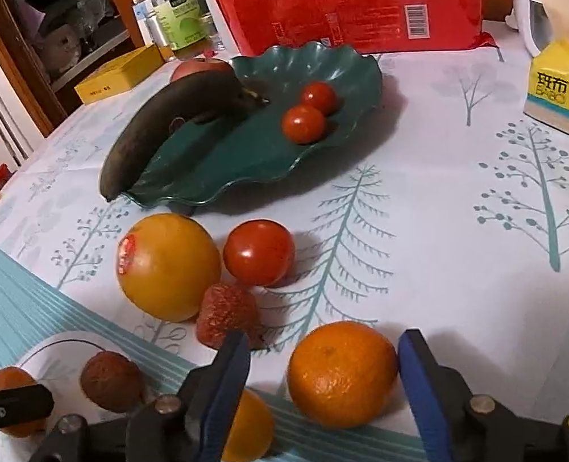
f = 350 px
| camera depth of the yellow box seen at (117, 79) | 52.8 cm |
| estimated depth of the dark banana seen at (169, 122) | 24.1 cm |
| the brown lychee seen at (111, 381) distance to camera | 13.9 cm |
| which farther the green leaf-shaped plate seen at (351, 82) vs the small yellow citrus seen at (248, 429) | the green leaf-shaped plate |
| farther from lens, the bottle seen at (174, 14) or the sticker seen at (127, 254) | the bottle |
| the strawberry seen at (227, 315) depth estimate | 14.2 cm |
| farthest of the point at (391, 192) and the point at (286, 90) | the point at (286, 90) |
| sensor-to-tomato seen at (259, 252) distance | 16.1 cm |
